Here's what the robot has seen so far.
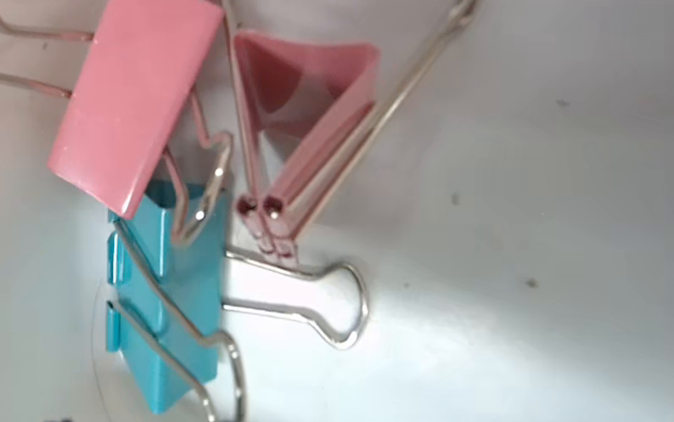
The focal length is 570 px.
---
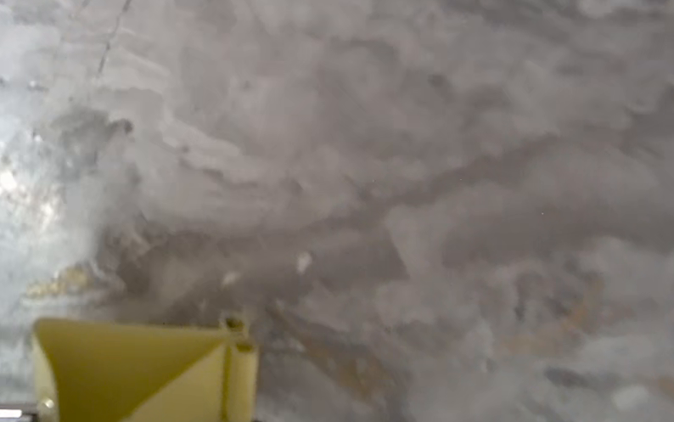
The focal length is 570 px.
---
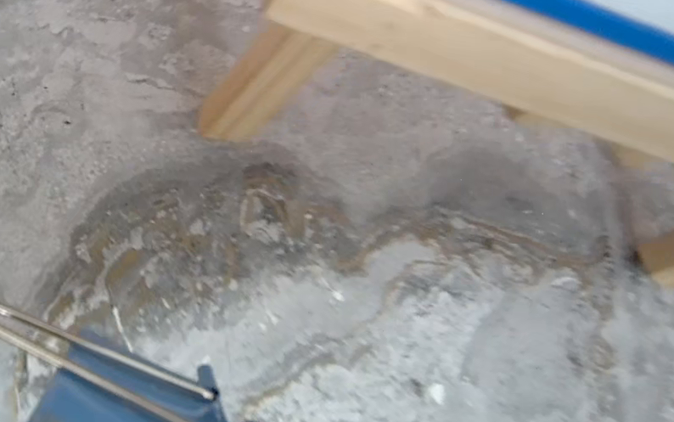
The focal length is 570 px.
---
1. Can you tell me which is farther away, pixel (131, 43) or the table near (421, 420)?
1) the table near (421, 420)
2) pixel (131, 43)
1)
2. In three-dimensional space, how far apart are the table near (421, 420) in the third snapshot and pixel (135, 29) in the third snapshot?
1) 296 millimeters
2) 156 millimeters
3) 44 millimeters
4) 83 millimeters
2)
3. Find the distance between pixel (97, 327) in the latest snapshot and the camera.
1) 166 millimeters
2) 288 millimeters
1)
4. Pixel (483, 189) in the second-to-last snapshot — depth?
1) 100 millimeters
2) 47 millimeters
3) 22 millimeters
1)
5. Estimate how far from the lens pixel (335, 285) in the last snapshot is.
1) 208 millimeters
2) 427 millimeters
1)
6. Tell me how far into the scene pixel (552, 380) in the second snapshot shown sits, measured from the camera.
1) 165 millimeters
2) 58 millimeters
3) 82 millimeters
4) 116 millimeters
4)
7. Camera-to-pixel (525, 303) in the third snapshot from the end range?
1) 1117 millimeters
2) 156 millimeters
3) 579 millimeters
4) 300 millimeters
2)
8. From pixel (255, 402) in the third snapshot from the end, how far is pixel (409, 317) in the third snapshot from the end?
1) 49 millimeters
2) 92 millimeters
1)
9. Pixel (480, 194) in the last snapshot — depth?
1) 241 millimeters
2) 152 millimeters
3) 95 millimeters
1)
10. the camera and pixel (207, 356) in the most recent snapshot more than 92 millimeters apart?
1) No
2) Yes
2)
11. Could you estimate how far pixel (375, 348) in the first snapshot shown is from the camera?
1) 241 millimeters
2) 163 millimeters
2)
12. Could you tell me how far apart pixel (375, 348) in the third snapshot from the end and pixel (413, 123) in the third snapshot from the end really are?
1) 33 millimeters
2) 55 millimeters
2)
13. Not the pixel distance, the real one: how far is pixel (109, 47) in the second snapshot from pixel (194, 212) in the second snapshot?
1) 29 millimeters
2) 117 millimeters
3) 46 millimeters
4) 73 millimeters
1)
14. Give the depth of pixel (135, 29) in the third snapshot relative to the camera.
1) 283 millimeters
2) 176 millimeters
2)
